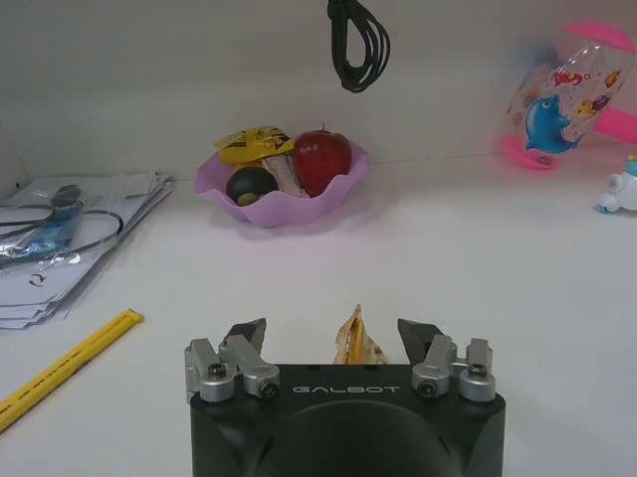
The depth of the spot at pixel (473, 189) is 495 mm.
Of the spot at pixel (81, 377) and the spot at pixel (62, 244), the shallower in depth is the spot at pixel (81, 377).
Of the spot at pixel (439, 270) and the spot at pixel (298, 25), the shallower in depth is the spot at pixel (439, 270).
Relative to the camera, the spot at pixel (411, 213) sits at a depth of 460 mm.
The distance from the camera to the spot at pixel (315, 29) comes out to 502 mm.
